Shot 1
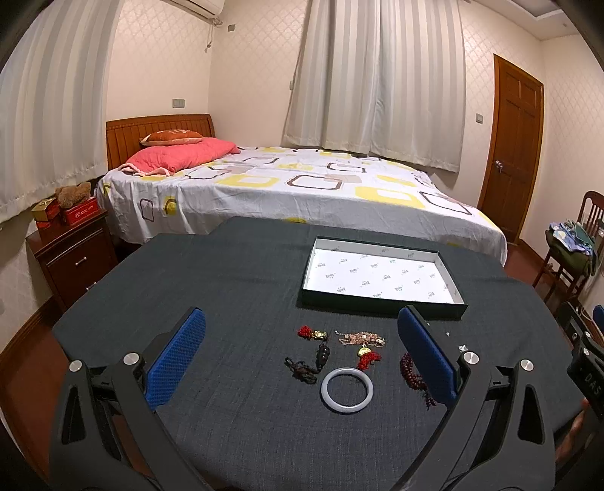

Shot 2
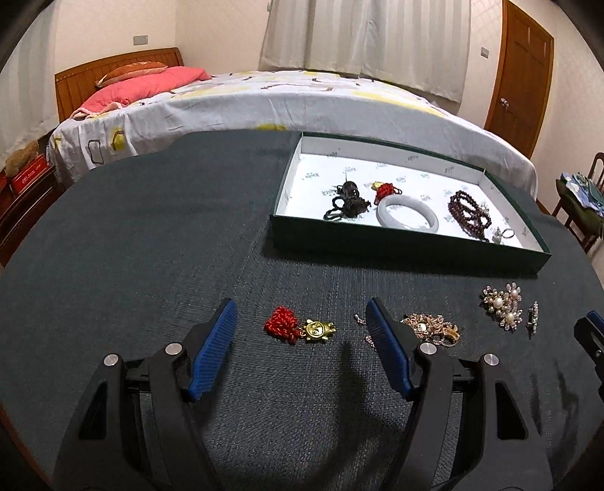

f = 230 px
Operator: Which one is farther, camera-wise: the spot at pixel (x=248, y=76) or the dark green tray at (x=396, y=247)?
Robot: the spot at pixel (x=248, y=76)
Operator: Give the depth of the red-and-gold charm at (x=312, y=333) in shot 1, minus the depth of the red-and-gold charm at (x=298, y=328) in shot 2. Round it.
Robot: 20 cm
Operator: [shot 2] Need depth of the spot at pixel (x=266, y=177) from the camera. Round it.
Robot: 28 cm
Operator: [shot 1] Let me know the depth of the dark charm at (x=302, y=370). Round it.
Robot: 28 cm
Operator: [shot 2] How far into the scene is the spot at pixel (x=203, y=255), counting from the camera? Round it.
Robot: 18 cm
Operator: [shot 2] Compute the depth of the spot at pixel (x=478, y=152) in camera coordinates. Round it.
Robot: 45 cm
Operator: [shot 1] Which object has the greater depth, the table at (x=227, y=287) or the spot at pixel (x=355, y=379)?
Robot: the table at (x=227, y=287)
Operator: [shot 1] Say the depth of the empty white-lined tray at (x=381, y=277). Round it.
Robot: 48 cm
